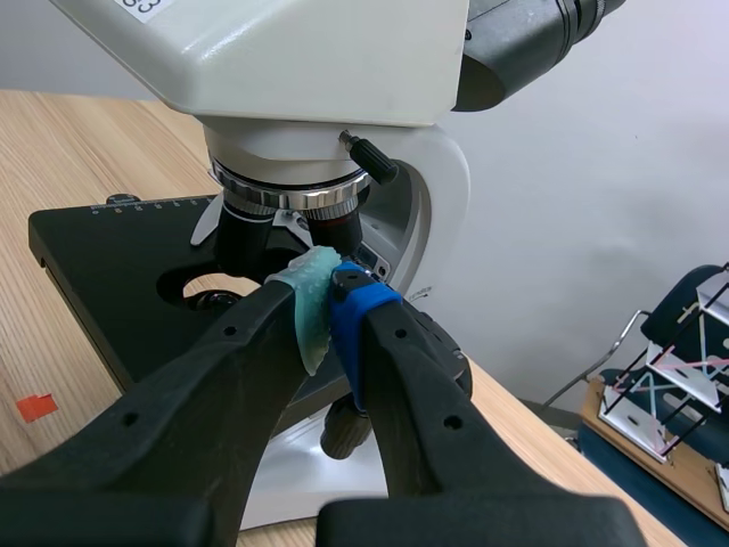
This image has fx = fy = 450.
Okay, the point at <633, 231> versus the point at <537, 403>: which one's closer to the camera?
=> the point at <633, 231>
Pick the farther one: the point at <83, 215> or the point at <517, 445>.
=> the point at <517, 445>
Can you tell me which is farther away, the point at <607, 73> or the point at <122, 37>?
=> the point at <607, 73>
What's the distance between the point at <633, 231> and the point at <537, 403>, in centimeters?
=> 62.8 cm
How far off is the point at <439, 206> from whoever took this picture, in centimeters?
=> 22.5 cm
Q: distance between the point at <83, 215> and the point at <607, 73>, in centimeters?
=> 115.2 cm
